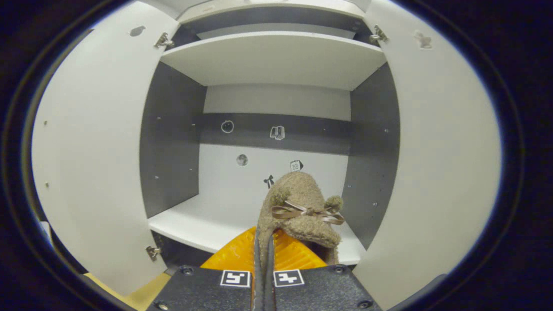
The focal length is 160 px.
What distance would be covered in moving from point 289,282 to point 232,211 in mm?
402

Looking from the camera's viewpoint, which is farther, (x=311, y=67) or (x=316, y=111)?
(x=316, y=111)

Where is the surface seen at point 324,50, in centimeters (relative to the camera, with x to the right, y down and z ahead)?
(10.2, -23.8, 24.2)

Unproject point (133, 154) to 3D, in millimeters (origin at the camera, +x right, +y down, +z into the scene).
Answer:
(-278, -8, 221)

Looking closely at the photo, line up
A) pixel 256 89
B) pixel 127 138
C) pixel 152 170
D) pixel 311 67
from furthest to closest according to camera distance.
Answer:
pixel 256 89 > pixel 311 67 > pixel 152 170 > pixel 127 138

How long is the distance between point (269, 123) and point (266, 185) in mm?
214

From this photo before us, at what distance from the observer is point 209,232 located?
11.17 inches

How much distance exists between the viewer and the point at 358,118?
38.4cm

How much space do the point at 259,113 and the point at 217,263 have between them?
46.0 centimetres

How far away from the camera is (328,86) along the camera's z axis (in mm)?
430

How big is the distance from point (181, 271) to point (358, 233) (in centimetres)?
36.5

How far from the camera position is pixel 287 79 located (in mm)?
422

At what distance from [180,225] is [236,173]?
0.257 m

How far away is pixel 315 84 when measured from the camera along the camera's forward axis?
1.423ft

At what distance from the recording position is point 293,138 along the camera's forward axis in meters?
0.471

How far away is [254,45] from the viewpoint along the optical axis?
24.7 centimetres

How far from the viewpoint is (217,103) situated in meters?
0.487

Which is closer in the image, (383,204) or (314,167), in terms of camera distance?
(383,204)

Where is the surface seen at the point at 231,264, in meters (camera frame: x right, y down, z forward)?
(-0.026, 0.077, 0.075)

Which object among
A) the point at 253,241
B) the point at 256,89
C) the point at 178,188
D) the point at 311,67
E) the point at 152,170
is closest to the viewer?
the point at 253,241

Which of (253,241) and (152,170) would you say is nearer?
(253,241)

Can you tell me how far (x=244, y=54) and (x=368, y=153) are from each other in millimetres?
371

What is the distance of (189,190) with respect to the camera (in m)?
0.456
